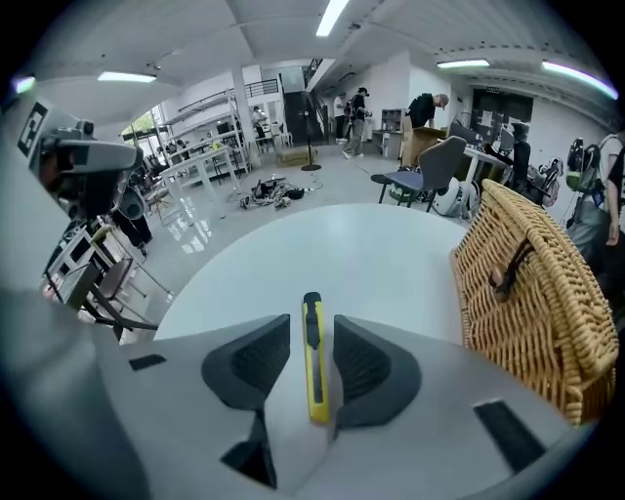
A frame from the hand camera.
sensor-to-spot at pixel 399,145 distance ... 2.87 m.
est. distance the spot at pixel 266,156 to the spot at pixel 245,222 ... 2.97 m.
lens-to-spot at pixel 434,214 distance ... 1.36 m.
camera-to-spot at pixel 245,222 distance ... 1.51 m.
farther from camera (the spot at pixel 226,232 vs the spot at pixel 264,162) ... The spot at pixel 264,162.
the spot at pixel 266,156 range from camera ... 3.48 m.
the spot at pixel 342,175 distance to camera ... 2.32 m.
